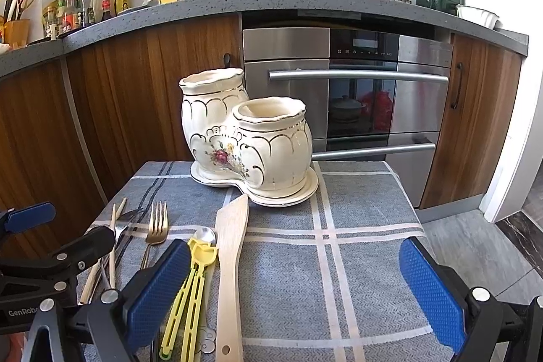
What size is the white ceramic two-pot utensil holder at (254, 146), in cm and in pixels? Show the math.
True size ≈ 16.3 cm
Opposite edges: (237, 68), (257, 203)
Size in the image = √((257 - 237)² + (203 - 68)²) = 136 px
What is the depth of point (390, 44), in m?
0.568
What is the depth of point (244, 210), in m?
0.275
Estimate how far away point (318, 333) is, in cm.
17.6
